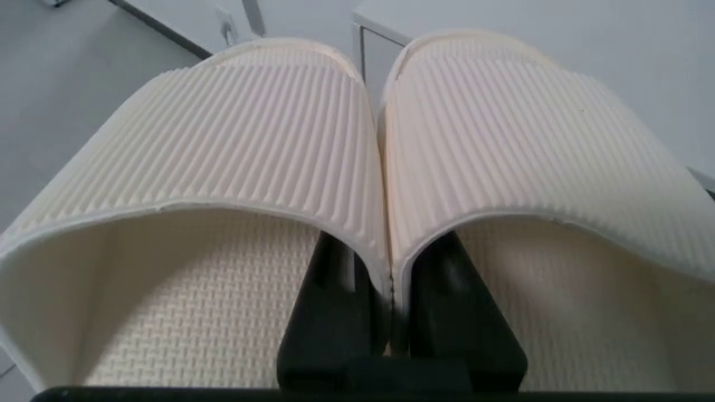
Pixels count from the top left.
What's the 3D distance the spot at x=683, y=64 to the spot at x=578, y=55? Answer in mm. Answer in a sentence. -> Going straight from the spot at x=683, y=64 to the spot at x=578, y=55 covers 88 mm.
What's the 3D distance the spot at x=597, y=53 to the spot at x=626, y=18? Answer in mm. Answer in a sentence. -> Going straight from the spot at x=597, y=53 to the spot at x=626, y=18 covers 60 mm.
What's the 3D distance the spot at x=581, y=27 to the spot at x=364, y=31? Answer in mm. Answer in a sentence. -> Going straight from the spot at x=581, y=27 to the spot at x=364, y=31 covers 208 mm.
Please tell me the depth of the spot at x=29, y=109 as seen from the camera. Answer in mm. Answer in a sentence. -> The camera sees the spot at x=29, y=109 at a depth of 1549 mm.
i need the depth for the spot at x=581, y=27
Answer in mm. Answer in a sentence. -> The range from the camera to the spot at x=581, y=27 is 349 mm.
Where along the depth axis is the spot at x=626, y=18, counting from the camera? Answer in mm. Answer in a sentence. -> Measured from the camera, the spot at x=626, y=18 is 351 mm away.
